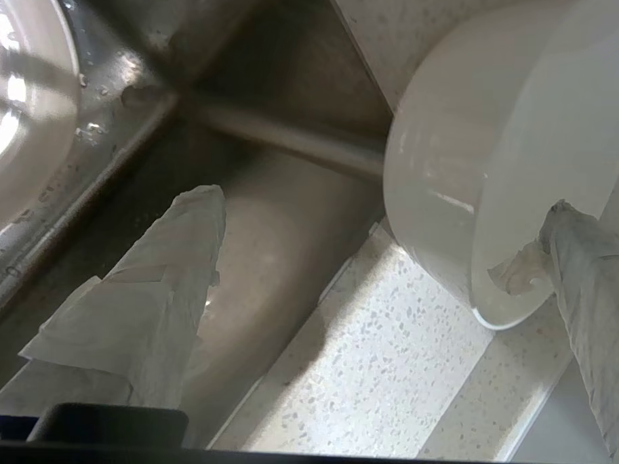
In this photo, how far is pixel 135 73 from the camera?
27.1 centimetres

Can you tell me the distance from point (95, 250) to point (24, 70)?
0.10 meters

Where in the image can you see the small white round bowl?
[490, 147]

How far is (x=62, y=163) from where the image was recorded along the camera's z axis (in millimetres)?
252

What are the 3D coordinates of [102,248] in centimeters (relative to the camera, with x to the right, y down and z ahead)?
(-12.5, 1.0, 27.5)

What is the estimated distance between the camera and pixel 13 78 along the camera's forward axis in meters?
0.23

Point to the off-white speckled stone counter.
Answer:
(382, 357)

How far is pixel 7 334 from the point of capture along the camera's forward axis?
0.839 ft

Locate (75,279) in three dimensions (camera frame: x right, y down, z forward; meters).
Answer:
(-0.139, 0.028, 0.271)

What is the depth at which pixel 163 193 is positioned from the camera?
0.957 ft

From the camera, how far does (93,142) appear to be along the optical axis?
263mm

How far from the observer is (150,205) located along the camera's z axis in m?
0.29

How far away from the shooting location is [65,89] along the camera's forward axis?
0.786 feet
